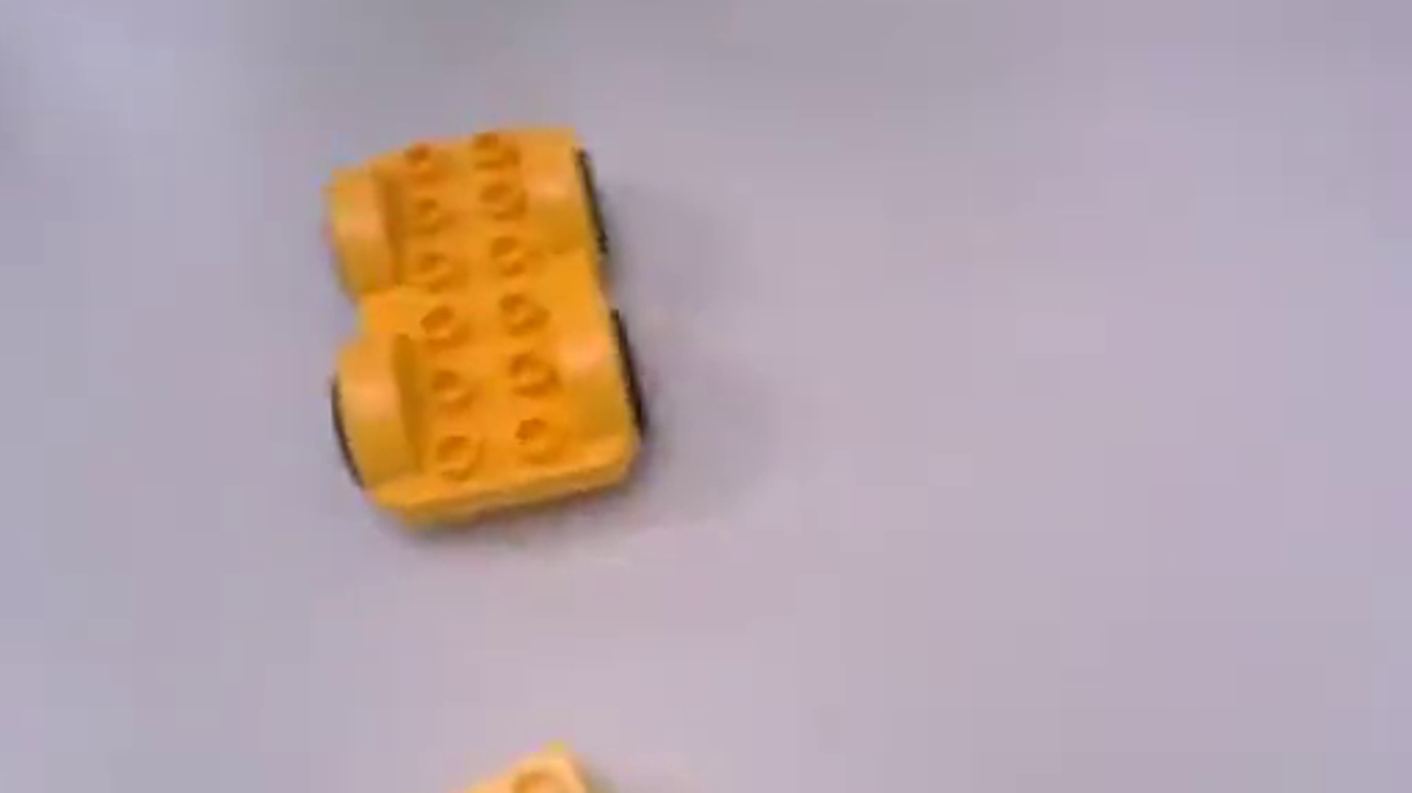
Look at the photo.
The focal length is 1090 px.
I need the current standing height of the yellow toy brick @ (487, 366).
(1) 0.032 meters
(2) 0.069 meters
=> (1)
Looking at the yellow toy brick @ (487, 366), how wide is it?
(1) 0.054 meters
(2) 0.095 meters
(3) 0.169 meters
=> (1)
